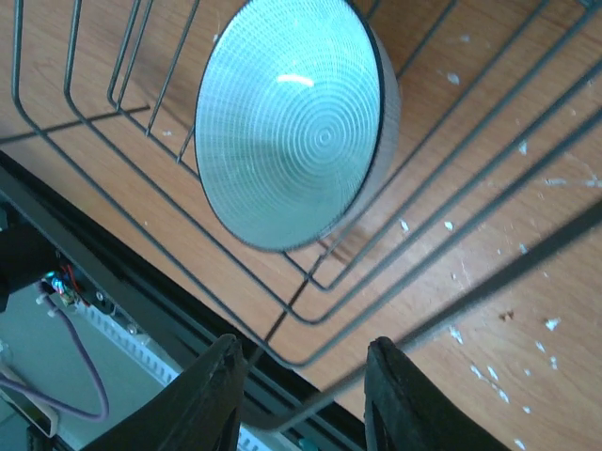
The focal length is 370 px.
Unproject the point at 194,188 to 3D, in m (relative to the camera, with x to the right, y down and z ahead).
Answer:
(-0.084, -0.028, 0.290)

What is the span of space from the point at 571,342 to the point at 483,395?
6.9 cm

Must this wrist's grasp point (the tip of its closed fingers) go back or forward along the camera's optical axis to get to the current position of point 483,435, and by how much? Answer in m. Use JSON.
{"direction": "back", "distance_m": 0.043}

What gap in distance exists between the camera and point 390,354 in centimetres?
8.0

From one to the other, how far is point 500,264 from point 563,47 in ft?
0.37

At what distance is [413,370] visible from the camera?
73 millimetres

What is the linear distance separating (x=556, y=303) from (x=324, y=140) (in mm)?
158

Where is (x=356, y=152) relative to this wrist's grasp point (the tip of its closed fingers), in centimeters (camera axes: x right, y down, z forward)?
(2.6, -6.8, 8.5)

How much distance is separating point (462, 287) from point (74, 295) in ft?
1.28

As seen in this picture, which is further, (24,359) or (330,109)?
(24,359)

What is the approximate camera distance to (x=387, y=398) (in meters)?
0.07

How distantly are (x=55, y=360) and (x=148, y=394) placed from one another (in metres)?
0.18

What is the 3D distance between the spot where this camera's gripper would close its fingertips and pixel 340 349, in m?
0.20

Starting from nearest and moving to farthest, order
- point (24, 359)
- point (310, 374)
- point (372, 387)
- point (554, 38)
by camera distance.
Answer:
point (372, 387)
point (554, 38)
point (310, 374)
point (24, 359)

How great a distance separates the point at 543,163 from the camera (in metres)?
0.18

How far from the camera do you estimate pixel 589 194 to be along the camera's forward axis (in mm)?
178

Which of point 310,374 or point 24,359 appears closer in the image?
point 310,374

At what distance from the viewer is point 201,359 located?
0.08 metres

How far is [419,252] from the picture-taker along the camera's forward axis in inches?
8.94

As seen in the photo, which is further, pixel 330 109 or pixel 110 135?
pixel 110 135

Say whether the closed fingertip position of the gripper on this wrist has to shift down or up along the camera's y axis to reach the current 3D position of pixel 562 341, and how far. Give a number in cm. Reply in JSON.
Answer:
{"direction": "down", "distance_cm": 3.5}

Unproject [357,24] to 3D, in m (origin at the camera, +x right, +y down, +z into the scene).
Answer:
(0.020, -0.071, 0.130)

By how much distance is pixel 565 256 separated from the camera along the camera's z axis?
0.19 metres

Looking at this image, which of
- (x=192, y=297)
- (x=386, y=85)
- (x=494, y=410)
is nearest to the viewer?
(x=386, y=85)

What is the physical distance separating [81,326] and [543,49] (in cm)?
52.4

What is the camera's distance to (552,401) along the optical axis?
0.738ft

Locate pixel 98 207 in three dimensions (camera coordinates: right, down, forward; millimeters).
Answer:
(-196, -16, 355)
